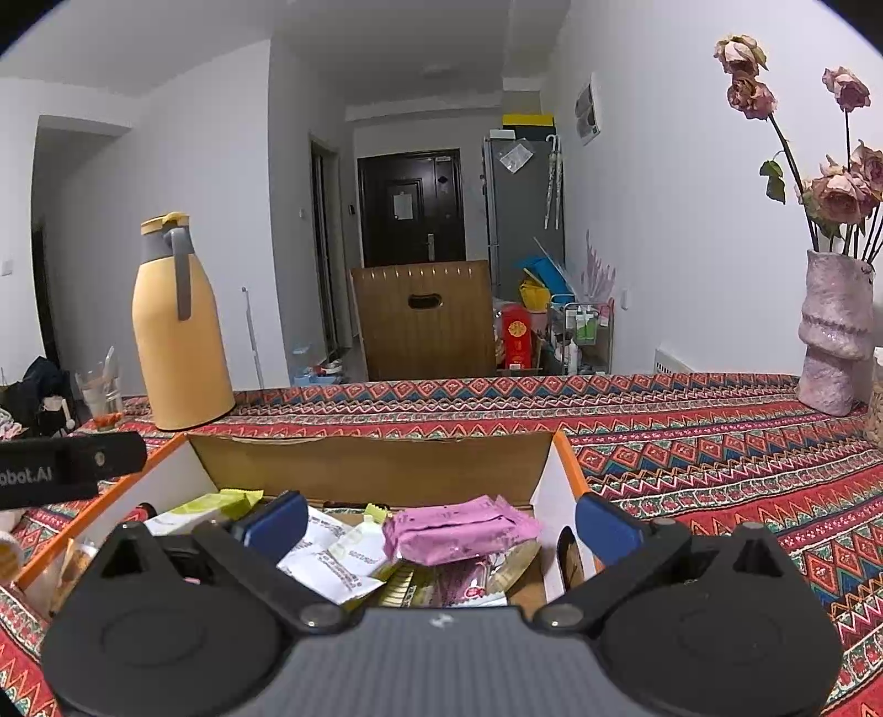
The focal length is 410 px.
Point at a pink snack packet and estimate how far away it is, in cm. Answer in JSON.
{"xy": [498, 529], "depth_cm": 22.5}
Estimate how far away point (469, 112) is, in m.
3.719
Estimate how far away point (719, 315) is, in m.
0.936
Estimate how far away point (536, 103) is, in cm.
287.1
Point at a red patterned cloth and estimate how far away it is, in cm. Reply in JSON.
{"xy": [716, 451], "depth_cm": 36.4}
